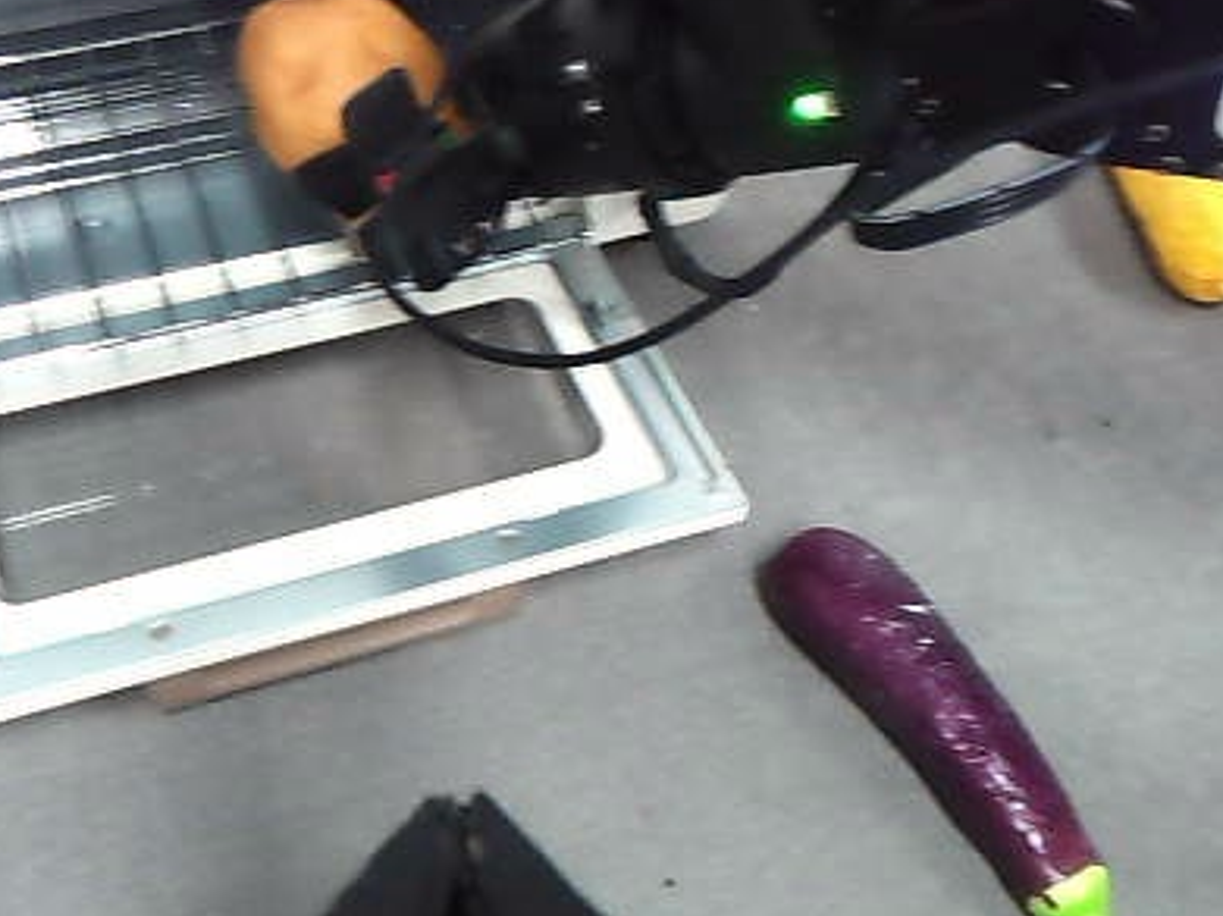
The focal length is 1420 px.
I'm curious how wide the eggplant at (841, 597) is. In mm, please.
It measures about 36 millimetres.
What distance is the eggplant at (841, 597) from the camera at in mm?
Roughly 485 millimetres.
Depth reading at the yellow fruit at (1208, 236) in mm?
About 585 millimetres.
